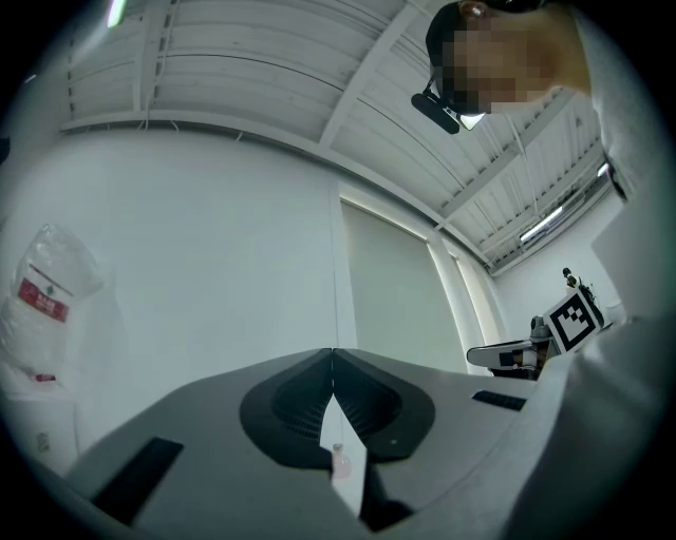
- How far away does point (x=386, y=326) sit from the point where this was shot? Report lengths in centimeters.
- 100.8 cm, roughly.
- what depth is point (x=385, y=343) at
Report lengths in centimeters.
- 93.4 cm.
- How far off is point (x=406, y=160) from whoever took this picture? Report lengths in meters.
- Its depth is about 1.507 m.
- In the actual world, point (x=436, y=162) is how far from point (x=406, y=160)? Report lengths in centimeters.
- roughly 41.4 cm
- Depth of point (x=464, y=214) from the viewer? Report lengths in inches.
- I'd say 87.8 in.
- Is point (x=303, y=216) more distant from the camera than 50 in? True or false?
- False.
